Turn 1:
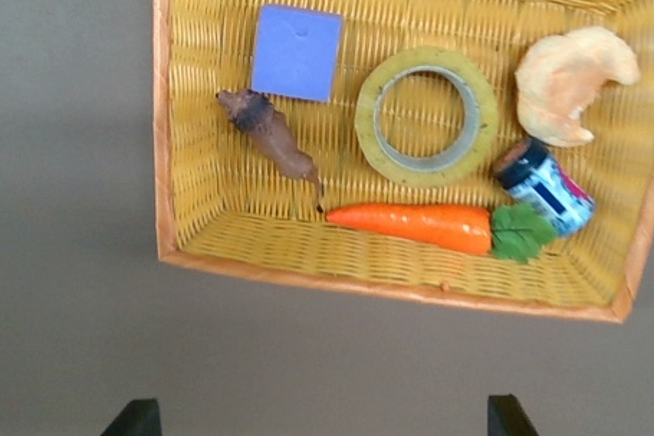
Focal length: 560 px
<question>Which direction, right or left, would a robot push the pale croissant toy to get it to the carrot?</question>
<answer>left</answer>
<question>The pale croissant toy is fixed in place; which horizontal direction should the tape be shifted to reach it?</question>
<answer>right</answer>
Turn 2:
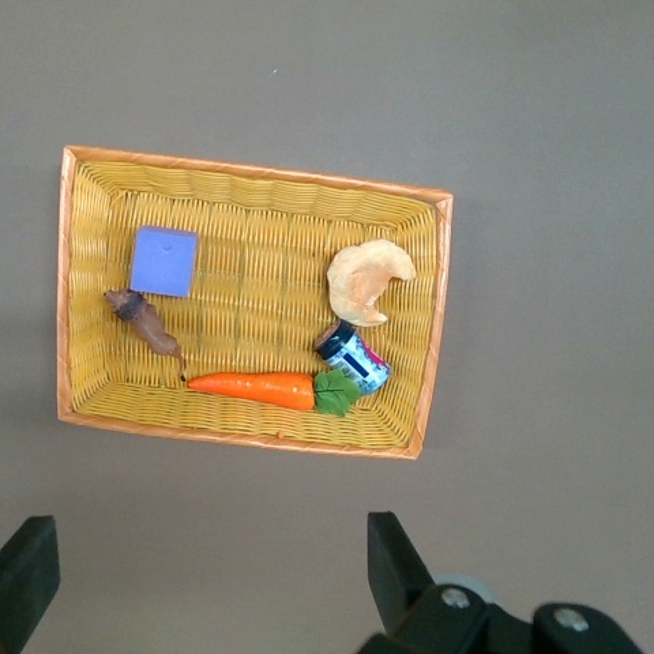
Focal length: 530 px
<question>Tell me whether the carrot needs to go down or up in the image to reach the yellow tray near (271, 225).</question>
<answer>up</answer>
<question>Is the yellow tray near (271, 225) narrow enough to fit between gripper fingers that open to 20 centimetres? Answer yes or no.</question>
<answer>no</answer>
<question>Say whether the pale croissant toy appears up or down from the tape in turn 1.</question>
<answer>up</answer>
